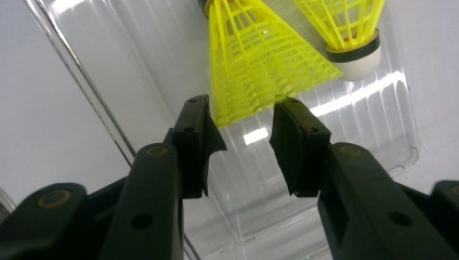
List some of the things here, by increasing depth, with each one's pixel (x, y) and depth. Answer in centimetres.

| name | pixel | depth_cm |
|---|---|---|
| yellow shuttlecock | [348, 27] | 11.4 |
| yellow shuttlecock | [258, 61] | 11.5 |
| clear plastic tray | [138, 63] | 13.5 |

